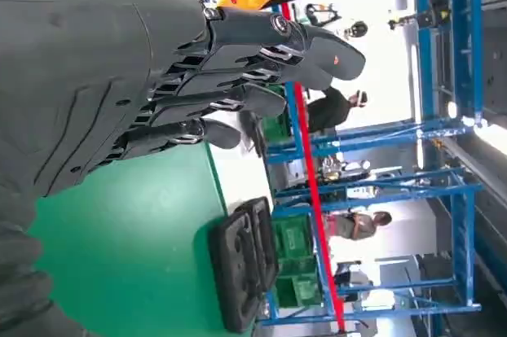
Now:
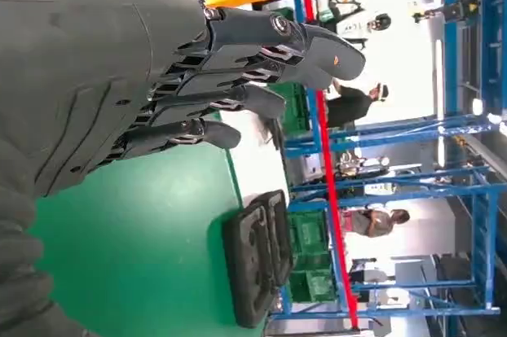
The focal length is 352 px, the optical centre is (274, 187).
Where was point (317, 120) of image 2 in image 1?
[298, 126]
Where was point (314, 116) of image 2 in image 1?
[295, 122]
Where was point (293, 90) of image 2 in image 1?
hidden
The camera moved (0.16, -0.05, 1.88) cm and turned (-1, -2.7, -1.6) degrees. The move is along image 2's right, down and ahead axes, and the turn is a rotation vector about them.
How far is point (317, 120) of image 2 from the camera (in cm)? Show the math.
In image 1: (298, 126)
Lens distortion: small
Without the rotation = (298, 126) rotated by (1, 2.7, 1.6) degrees = (317, 120)
Disparity in x = 317 − 317 = 0 px, too small to triangulate
Depth ≈ 214.5 cm
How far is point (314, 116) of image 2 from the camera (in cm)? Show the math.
In image 1: (295, 122)
Lens distortion: small
Without the rotation = (295, 122) rotated by (1, 2.7, 1.6) degrees = (314, 116)
Disparity in x = 314 − 314 = 0 px, too small to triangulate
Depth ≈ 214.9 cm
